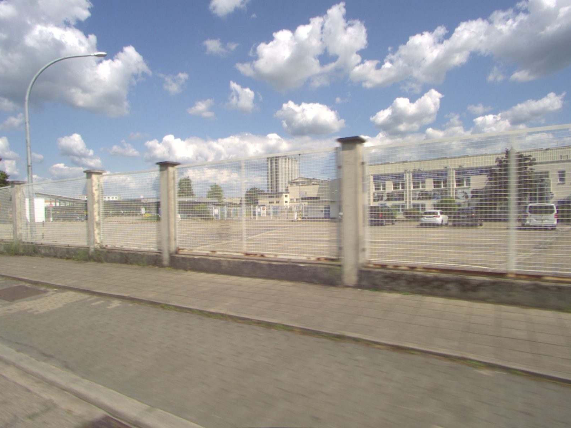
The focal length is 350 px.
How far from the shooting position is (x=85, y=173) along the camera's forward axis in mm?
9665

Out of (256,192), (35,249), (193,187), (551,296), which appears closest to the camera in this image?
(551,296)

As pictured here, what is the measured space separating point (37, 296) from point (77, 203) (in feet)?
14.2

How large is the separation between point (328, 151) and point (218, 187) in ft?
8.03

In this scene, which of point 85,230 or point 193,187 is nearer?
point 193,187

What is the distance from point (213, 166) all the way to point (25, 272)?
17.6ft

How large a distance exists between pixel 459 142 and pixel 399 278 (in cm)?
210

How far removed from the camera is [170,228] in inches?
315

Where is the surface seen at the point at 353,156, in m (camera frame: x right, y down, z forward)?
(1.10, -0.91, 5.77)

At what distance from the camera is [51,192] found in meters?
10.8

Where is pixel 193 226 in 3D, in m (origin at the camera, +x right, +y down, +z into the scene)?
(-2.04, 0.26, 7.68)

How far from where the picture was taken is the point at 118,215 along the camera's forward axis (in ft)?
29.9

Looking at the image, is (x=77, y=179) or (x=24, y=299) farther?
(x=77, y=179)

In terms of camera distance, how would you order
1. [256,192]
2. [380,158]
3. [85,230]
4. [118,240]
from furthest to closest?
[85,230] → [118,240] → [256,192] → [380,158]

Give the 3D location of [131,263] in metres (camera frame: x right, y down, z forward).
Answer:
(-3.89, 1.19, 8.67)

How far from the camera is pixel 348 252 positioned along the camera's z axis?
5.83 meters

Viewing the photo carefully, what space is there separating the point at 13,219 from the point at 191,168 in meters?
9.08

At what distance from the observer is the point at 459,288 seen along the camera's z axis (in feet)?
16.4

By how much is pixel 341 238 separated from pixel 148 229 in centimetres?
506

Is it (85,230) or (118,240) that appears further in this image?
(85,230)

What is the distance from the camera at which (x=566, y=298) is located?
4439 millimetres

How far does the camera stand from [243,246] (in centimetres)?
703

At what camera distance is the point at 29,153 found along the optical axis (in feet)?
41.8
